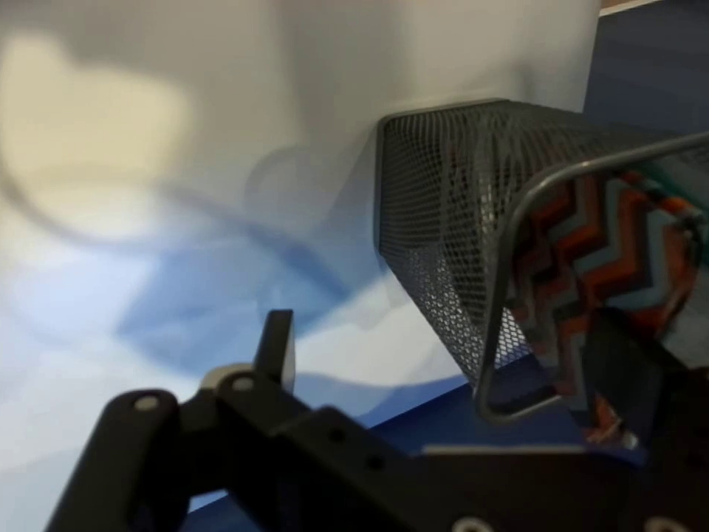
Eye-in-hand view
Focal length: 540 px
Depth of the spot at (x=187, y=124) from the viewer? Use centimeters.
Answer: 19.6 cm.
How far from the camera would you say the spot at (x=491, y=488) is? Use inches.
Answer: 3.4 in.
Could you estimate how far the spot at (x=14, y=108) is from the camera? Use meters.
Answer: 0.169 m.
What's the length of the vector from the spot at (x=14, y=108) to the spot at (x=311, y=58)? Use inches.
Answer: 4.0 in.
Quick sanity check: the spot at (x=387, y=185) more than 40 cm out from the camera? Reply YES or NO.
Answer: NO.
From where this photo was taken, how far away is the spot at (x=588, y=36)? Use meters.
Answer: 0.263 m.
